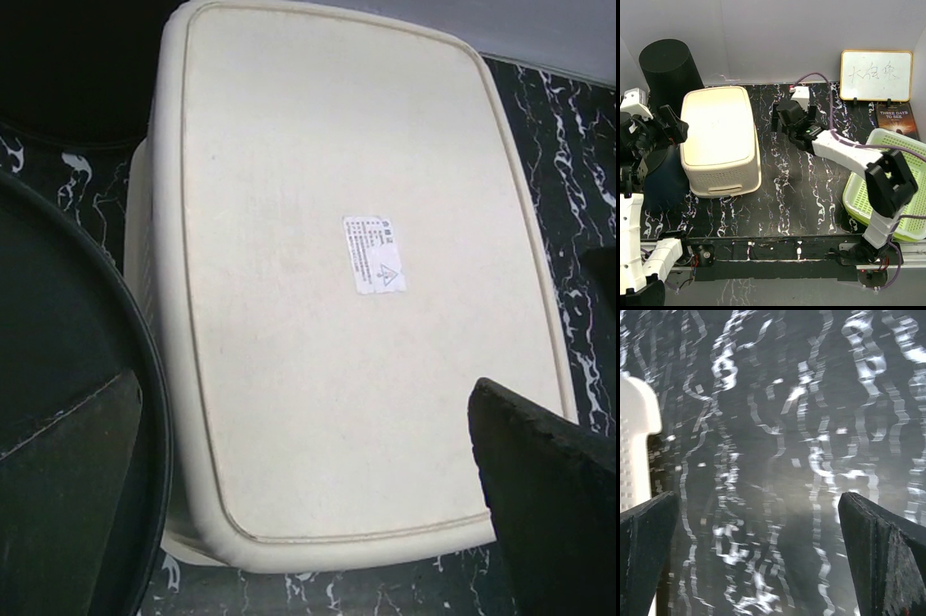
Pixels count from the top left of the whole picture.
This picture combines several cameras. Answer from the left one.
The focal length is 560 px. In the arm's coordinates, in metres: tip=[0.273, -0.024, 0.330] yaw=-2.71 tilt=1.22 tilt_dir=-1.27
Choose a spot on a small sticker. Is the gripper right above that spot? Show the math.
Small sticker: pixel (374, 253)
Going straight down, the gripper lands at: (217, 432)
Offset right in the picture ~ 0.083 m
Offset up in the picture ~ 0.105 m
Picture right, in the arm's axes = (cos(yaw), sin(yaw)) = (cos(-2.71), sin(-2.71)) = (-0.908, -0.418)
Picture up, in the arm's axes = (-sin(yaw), cos(yaw)) = (0.418, -0.908)
Move = offset right * picture right + offset up * picture up = 0.083 * (-0.908, -0.418) + 0.105 * (0.418, -0.908) = (-0.031, -0.130) m
Target = tip + move = (0.273, -0.024) + (-0.031, -0.130) = (0.242, -0.154) m
Distance to move = sqrt((-0.031)**2 + (-0.130)**2) = 0.134 m
Lined up (within 0.02 m)? 0.134 >= 0.02, so no
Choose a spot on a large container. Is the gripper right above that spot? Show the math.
Large container: pixel (289, 154)
Going straight down, the gripper lands at: (217, 432)
Offset right in the picture ~ 0.032 m
Offset up in the picture ~ 0.159 m
Picture right, in the arm's axes = (cos(yaw), sin(yaw)) = (cos(-2.71), sin(-2.71)) = (-0.908, -0.418)
Picture up, in the arm's axes = (-sin(yaw), cos(yaw)) = (0.418, -0.908)
Move = offset right * picture right + offset up * picture up = 0.032 * (-0.908, -0.418) + 0.159 * (0.418, -0.908) = (0.037, -0.158) m
Target = tip + move = (0.273, -0.024) + (0.037, -0.158) = (0.310, -0.182) m
Distance to move = sqrt(0.037**2 + (-0.158)**2) = 0.162 m
Lined up (within 0.02 m)? 0.162 >= 0.02, so no
